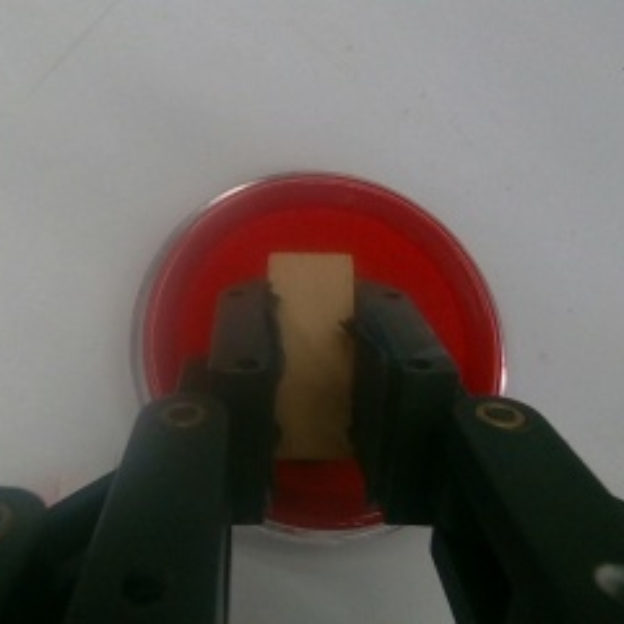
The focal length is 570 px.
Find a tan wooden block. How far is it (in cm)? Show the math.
Location: (310, 344)
Opposite edges: (312, 253), (312, 458)
Apparent span = 458 - 253 = 205 px
Actual span: about 3.5 cm
Depth = focal length * actual span / apparent span = 570 * 3.5 / 205 = 9.7 cm
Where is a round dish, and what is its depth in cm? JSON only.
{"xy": [440, 279], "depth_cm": 12.6}
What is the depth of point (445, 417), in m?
0.074
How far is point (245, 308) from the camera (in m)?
0.091
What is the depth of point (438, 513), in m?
0.076
